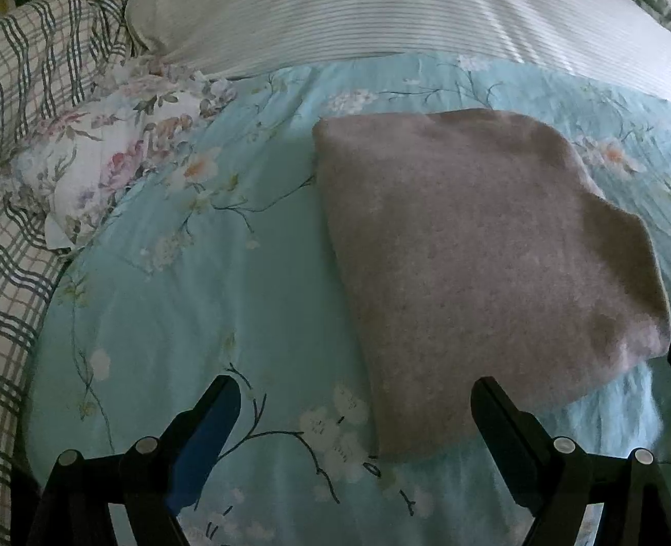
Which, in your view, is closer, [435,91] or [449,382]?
[449,382]

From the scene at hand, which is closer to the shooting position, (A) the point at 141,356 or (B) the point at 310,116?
(A) the point at 141,356

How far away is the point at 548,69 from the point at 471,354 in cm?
63.6

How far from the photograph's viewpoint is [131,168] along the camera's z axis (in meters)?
0.407

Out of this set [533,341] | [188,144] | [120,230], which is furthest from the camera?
[188,144]

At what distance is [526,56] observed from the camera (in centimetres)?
44.0

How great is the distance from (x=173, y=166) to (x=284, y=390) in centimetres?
39.2

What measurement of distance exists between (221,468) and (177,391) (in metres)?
0.069

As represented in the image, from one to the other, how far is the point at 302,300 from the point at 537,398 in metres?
0.171

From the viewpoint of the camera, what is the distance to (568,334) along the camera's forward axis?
15.1cm

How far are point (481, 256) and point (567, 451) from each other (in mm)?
148

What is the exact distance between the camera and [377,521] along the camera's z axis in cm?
13.3

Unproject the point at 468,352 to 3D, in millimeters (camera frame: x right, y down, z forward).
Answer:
(74, 44, 164)

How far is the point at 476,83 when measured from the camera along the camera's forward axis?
0.410 metres

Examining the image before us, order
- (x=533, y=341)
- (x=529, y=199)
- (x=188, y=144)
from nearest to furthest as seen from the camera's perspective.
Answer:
(x=533, y=341), (x=529, y=199), (x=188, y=144)

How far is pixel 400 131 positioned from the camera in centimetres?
28.9

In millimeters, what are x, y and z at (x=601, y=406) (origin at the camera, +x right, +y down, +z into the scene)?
(170, 83, 138)

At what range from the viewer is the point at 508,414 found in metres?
0.077

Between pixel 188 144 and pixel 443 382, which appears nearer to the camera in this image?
pixel 443 382

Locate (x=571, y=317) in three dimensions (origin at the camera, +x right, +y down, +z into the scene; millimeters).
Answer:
(145, 25, 156)

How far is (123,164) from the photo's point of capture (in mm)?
396

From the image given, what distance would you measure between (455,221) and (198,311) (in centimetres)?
21.0

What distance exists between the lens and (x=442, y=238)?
0.203 metres
